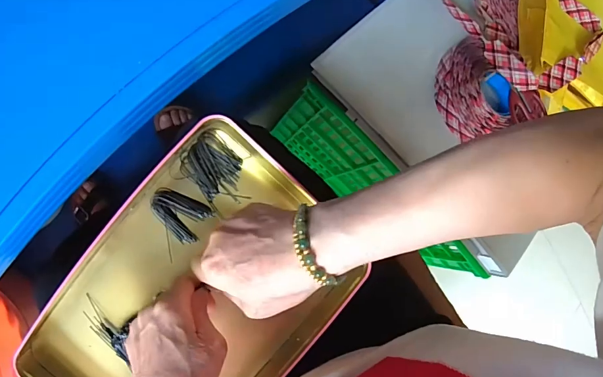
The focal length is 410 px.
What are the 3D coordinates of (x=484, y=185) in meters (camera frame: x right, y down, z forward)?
(0.096, -0.004, 0.198)

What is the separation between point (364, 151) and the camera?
2.191 ft

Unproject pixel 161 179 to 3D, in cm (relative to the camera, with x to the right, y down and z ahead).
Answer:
(-12.8, -1.1, 35.8)

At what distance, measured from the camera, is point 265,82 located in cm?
88.2

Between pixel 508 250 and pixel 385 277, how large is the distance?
21.9 centimetres

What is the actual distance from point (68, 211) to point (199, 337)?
2.026 ft

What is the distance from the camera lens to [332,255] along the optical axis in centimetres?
23.5

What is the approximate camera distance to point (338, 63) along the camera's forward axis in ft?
1.795

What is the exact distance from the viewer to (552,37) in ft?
1.816

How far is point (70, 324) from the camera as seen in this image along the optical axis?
323 mm

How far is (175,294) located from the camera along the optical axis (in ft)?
0.907

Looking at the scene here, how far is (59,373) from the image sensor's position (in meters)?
0.315

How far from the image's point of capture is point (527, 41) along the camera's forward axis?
0.630 metres

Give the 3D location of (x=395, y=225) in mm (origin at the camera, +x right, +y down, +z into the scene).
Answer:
(52, 19, 219)
